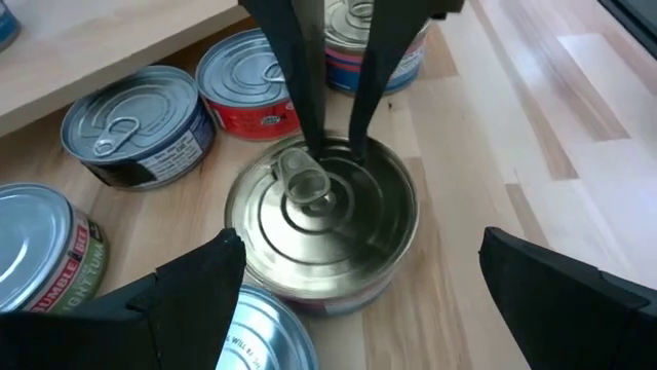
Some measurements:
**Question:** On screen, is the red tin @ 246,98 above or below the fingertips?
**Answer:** above

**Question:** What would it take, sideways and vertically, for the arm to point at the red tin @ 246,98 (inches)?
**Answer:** left 2.5 in, up 1.5 in

